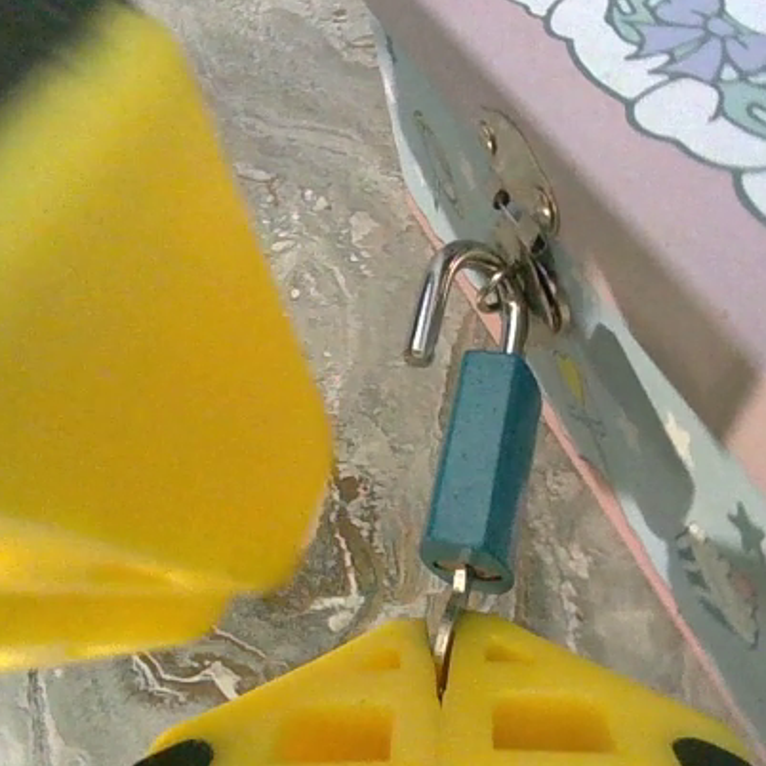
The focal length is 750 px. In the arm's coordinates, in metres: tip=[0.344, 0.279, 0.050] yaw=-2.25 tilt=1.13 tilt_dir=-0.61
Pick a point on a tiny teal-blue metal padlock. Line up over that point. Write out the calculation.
Tiny teal-blue metal padlock: at (488, 448)
Going straight down, the gripper lands at: (441, 659)
Offset right in the image ≈ 0.009 m
Offset up in the image ≈ 0.018 m
Image right, in the arm's axes = (cos(yaw), sin(yaw)) = (cos(-2.25), sin(-2.25)) = (-0.628, -0.778)
Image up, in the arm's axes = (-sin(yaw), cos(yaw)) = (0.778, -0.628)
Move = offset right × image right + offset up × image up = 0.009 × (-0.628, -0.778) + 0.018 × (0.778, -0.628) = (0.008, -0.018) m
Target = tip + move = (0.344, 0.279) + (0.008, -0.018) = (0.352, 0.261) m
Distance to move = √(0.008² + (-0.018)²) = 0.01970 m
Lined up already (within 0.02 m)? 0.01970 < 0.02, so yes
